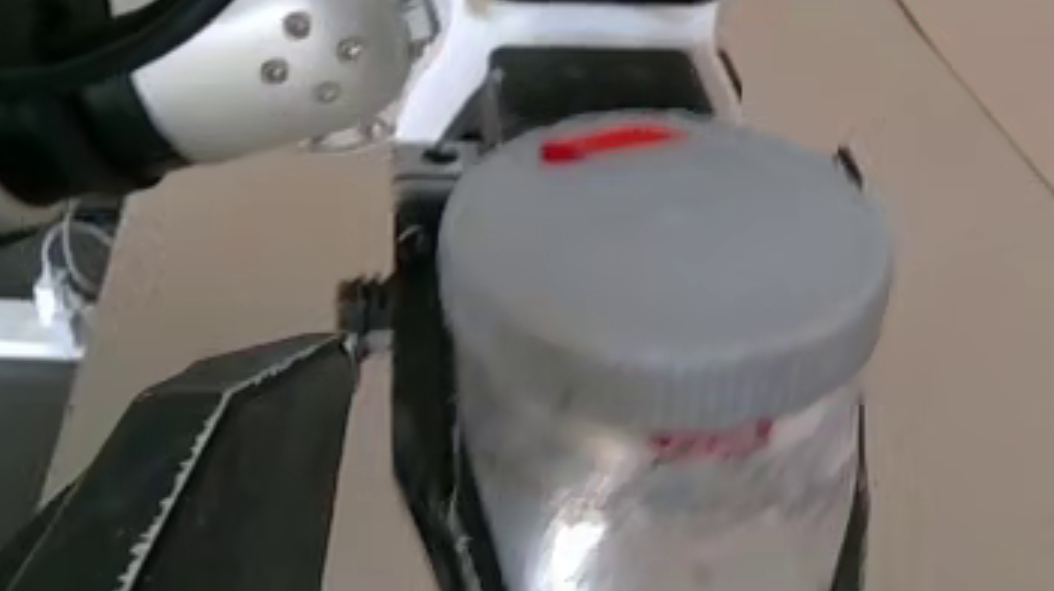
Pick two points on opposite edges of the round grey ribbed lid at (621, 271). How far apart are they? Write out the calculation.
Real size ≈ 4.5 cm
Endpoints: (439, 271), (890, 271)
Size in the image = 890 - 439 = 451 px
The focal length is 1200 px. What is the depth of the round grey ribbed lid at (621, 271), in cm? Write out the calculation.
Depth = focal length × real size / size in the image = 1200 × 4.5 / 451 = 12.0 cm
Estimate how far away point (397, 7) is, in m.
0.253
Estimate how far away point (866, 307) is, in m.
0.113
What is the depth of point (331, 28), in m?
0.248
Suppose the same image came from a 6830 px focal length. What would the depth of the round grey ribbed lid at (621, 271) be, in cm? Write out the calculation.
Depth = focal length × real size / size in the image = 6830 × 4.5 / 451 = 68.1 cm
